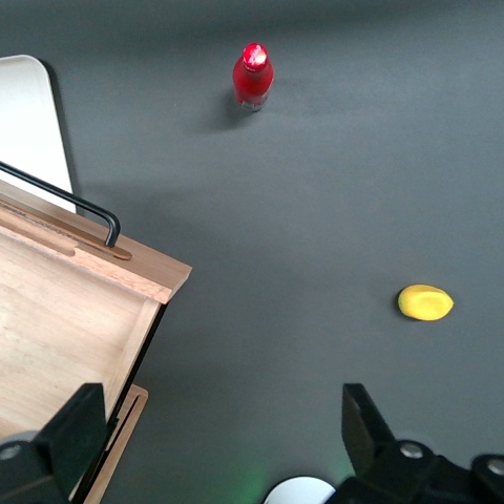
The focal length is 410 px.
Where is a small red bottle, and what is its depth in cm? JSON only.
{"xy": [252, 72], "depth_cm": 46.6}
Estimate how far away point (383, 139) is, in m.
0.635
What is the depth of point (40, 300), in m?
0.454
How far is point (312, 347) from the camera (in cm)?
68.7
